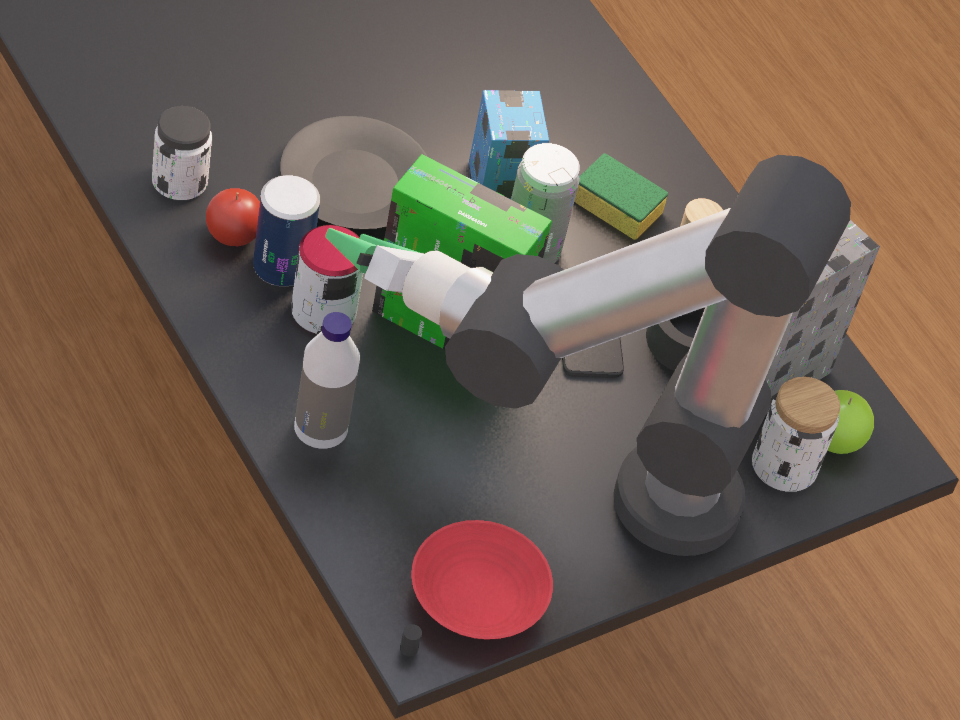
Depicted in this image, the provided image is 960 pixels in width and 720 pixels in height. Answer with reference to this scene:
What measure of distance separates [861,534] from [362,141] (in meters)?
1.00

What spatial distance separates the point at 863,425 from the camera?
2.93 metres

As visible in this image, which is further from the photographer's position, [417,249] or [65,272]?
[65,272]

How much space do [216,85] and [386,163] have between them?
0.23 m

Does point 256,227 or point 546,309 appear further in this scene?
point 256,227

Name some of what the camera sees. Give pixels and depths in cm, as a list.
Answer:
- plate (351, 167): 313.2 cm
- box (505, 137): 303.3 cm

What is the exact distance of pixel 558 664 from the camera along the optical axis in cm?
349.6

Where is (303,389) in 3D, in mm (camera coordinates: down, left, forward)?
(31, 187, 2816)

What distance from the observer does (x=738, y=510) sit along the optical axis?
2854 mm

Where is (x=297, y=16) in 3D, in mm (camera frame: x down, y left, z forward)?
(-425, 226, 3285)

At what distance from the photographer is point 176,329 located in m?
2.95

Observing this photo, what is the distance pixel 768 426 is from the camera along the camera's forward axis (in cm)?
287.4

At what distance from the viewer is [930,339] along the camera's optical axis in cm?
395.0

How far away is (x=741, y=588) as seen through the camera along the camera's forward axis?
11.859 feet

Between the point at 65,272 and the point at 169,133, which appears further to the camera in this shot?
the point at 65,272

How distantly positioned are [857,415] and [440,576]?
1.665 feet

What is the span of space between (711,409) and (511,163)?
1.644ft

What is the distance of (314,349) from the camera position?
2774mm
